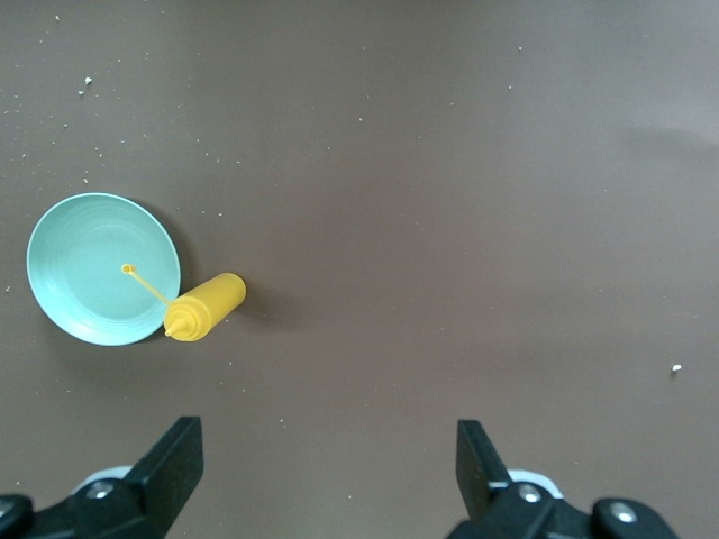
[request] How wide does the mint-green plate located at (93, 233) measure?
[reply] 167 millimetres
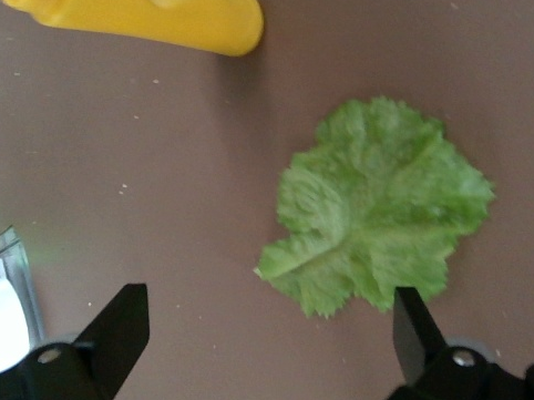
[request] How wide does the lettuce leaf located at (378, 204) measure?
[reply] 103 millimetres
